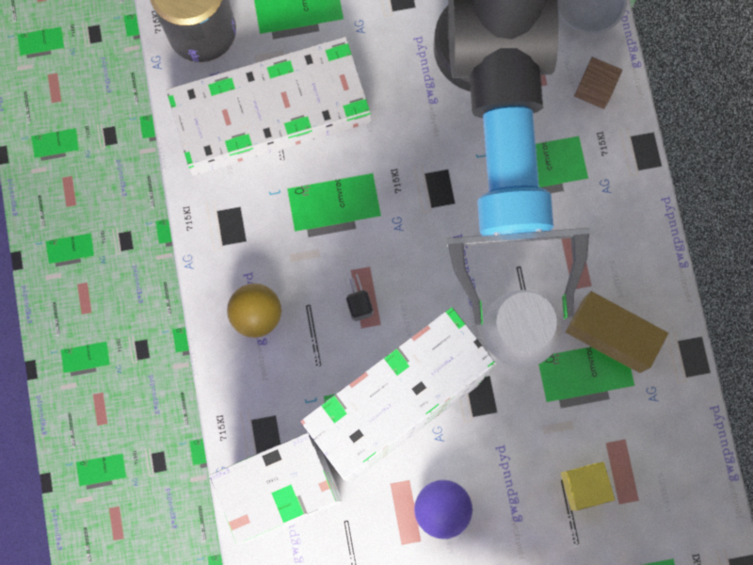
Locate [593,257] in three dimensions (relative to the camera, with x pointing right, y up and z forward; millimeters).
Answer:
(223, 26, 1227)

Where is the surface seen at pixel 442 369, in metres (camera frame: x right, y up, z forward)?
(0.055, -0.072, 0.993)

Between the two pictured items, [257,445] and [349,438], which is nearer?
[349,438]

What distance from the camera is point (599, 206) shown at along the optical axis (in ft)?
4.056

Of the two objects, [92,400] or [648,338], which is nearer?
[648,338]

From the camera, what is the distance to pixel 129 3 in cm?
198.8

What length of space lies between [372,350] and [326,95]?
265 millimetres

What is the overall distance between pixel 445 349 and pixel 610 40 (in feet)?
1.501

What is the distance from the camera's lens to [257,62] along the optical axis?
1.228m

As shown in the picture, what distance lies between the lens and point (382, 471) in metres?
1.189

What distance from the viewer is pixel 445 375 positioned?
39.07 inches

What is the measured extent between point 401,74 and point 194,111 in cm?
22.2

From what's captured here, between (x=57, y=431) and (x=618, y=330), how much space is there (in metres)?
1.030

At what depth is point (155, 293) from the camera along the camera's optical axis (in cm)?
190.0

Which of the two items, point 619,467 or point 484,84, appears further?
point 619,467

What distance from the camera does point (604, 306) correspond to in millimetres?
1167

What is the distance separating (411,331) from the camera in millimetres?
1214
